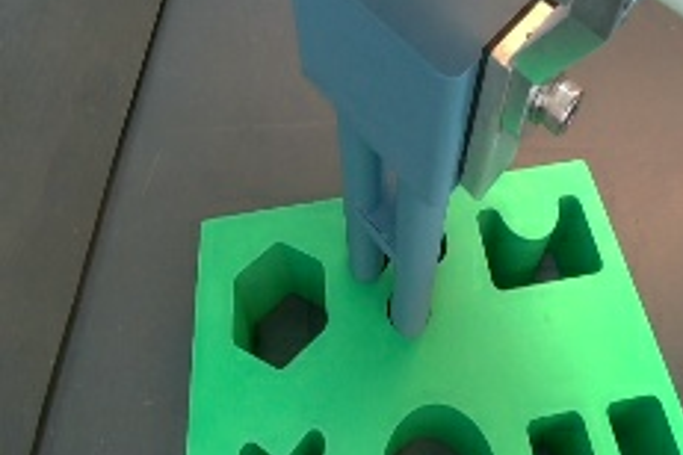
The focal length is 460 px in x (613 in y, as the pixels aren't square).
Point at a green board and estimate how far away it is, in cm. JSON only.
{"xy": [536, 347], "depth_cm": 22.9}
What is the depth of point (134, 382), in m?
0.272
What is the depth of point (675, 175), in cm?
33.5
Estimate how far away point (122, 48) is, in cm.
37.0
